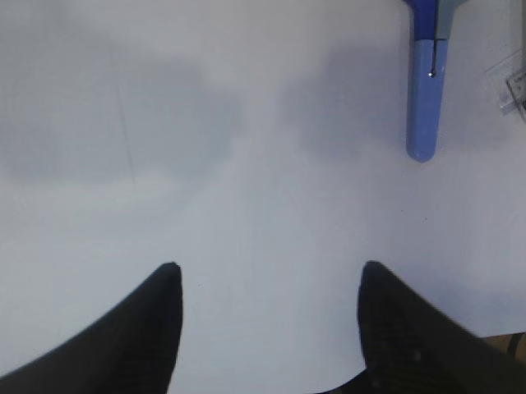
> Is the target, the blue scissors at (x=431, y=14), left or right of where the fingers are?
Right.
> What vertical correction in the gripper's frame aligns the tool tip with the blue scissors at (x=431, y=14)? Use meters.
0.079 meters up.
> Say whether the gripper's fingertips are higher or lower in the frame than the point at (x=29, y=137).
Lower.
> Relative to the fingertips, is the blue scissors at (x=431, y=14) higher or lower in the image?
Higher.
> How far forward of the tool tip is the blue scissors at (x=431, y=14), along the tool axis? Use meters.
0.141 meters.
